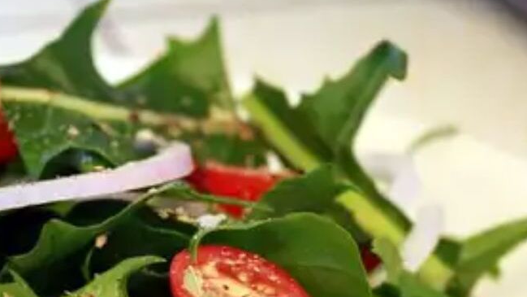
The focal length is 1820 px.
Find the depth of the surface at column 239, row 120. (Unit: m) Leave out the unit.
0.361
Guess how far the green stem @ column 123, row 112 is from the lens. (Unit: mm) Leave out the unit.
344
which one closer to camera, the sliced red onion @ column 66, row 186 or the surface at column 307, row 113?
sliced red onion @ column 66, row 186
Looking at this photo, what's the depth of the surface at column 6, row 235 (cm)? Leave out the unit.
30.4
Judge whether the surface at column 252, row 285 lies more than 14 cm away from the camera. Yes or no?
Yes.
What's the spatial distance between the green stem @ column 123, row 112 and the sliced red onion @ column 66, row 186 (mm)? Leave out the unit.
49
